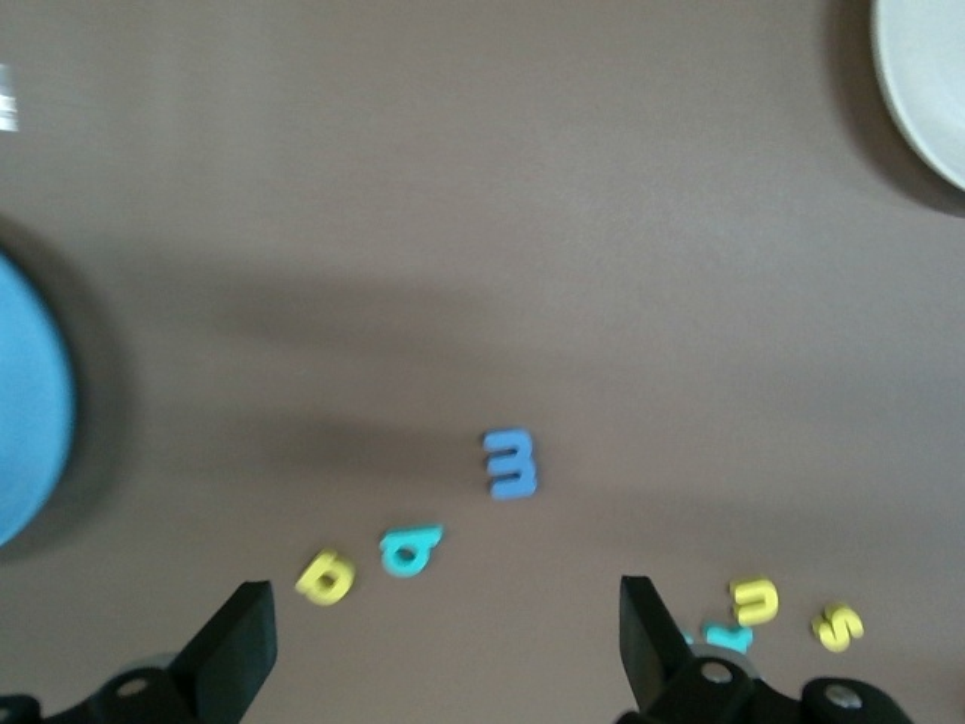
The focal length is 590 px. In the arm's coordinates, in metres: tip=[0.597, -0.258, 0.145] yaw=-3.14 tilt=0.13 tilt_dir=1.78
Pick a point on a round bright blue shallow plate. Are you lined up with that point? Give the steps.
Round bright blue shallow plate: at (35, 362)
Going straight down, the gripper lands at: (460, 425)
Offset right in the picture ≈ -0.214 m
Offset up in the picture ≈ 0.039 m
Picture right, in the arm's axes = (cos(yaw), sin(yaw)) = (cos(-3.14), sin(-3.14)) = (-1.000, -0.002)
Picture up, in the arm's axes = (-sin(yaw), cos(yaw)) = (0.002, -1.000)
Move = offset right · picture right + offset up · picture up = -0.214 · (-1.000, -0.002) + 0.039 · (0.002, -1.000) = (0.214, -0.039) m
New position = tip + move = (0.597, -0.258) + (0.214, -0.039) = (0.811, -0.297) m
Distance to move = √(0.214² + (-0.039)²) = 0.218 m
Lined up (within 0.02 m)? 0.218 ≥ 0.02, so no
